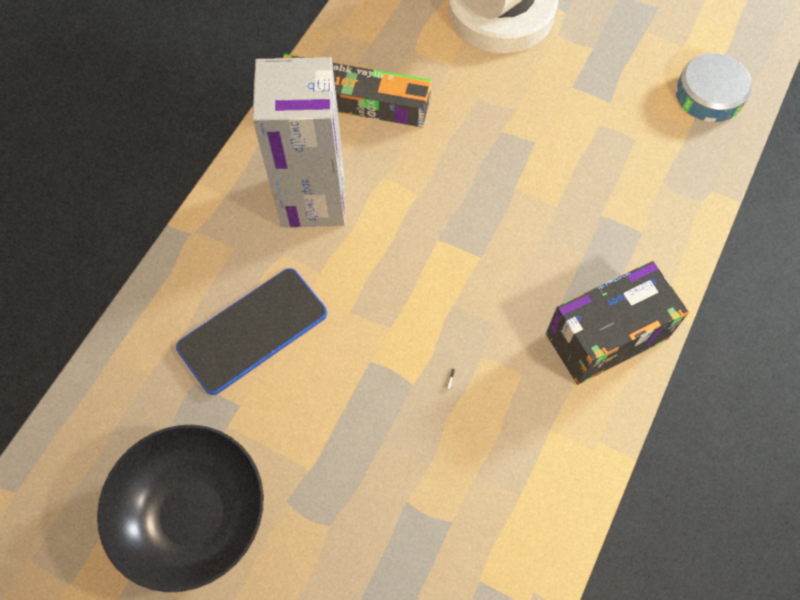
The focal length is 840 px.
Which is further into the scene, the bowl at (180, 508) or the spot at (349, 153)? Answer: spot at (349, 153)
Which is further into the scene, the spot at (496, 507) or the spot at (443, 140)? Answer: spot at (443, 140)
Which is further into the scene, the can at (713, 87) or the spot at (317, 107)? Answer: can at (713, 87)
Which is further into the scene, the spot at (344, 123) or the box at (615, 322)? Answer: spot at (344, 123)
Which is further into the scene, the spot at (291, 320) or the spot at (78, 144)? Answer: spot at (78, 144)
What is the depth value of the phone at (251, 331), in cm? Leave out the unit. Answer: 91.6
